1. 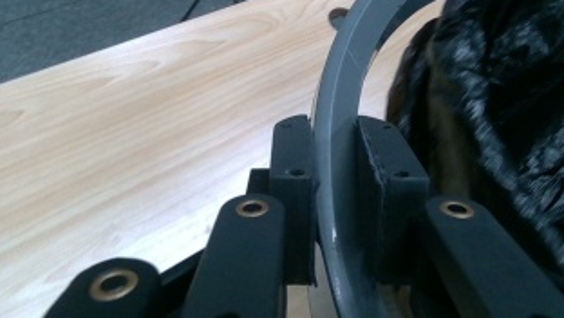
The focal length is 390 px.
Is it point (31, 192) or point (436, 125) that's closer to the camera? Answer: point (436, 125)
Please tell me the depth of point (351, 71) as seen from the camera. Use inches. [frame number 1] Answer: approximately 4.0 inches
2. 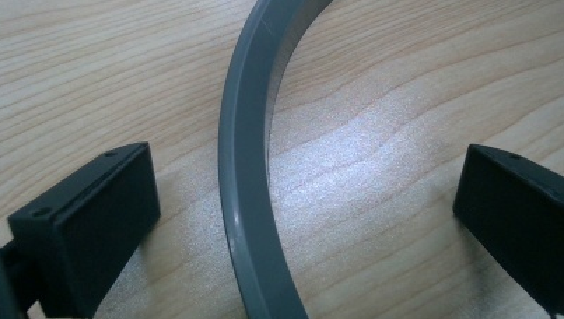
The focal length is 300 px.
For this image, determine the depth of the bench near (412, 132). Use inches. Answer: approximately 4.2 inches
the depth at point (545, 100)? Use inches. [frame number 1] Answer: approximately 11.1 inches
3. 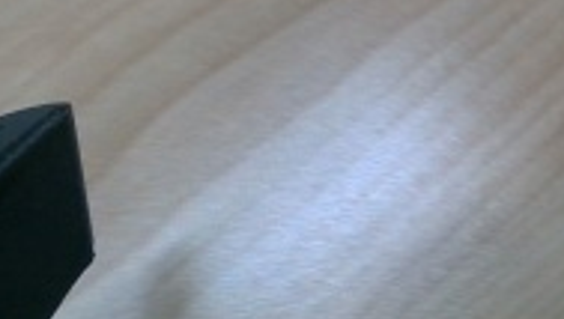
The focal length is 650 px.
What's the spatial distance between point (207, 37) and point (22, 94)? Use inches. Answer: approximately 1.5 inches
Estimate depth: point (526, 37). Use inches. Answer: approximately 5.2 inches
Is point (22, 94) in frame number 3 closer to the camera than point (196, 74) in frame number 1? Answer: yes
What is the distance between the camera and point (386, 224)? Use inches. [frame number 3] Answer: approximately 4.8 inches
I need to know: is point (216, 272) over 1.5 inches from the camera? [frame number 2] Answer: yes
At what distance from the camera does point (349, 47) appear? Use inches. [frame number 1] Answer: approximately 4.1 inches
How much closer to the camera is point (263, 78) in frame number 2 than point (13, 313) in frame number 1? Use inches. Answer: 9.4 inches
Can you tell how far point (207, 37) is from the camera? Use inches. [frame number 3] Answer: approximately 5.6 inches
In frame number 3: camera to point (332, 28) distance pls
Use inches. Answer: approximately 5.5 inches
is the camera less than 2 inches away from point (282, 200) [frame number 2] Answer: no
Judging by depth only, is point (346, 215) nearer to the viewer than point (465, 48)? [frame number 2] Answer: yes
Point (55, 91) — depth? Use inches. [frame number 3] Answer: approximately 5.5 inches
